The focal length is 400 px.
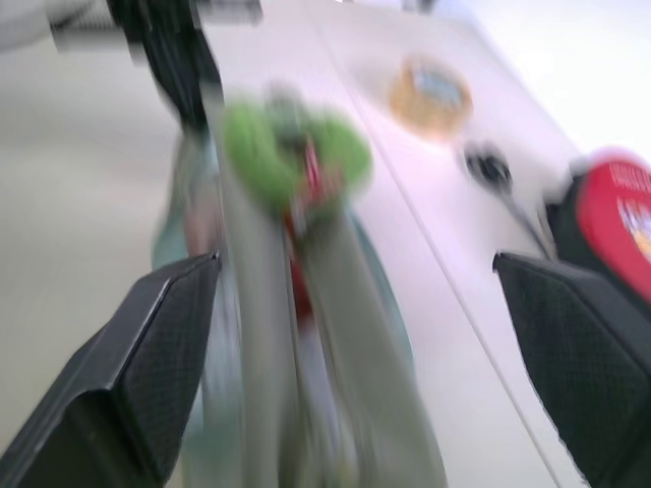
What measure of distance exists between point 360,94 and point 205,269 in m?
0.50

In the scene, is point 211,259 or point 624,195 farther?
point 624,195

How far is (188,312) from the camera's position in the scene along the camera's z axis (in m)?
0.08

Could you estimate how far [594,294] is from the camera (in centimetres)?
7.0

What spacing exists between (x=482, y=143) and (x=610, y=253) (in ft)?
0.76

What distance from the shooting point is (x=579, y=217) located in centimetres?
43.1

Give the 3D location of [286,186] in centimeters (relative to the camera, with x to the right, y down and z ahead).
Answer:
(-1.5, -2.5, 17.3)

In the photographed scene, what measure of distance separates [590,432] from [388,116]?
1.660 feet

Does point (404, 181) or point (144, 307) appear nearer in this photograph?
point (144, 307)

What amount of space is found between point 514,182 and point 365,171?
0.41 metres

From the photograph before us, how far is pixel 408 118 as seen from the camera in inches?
20.39

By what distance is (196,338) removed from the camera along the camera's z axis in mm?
84

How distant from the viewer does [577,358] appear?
2.77 inches

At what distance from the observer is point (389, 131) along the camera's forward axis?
51.2 cm

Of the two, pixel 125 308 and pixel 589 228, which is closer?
pixel 125 308

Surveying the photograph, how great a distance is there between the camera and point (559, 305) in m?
0.07

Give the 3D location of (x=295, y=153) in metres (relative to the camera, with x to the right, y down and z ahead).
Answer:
(-0.012, -0.042, 0.184)

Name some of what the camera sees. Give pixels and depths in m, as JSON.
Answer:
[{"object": "green plush keychain", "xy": [290, 153], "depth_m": 0.183}]
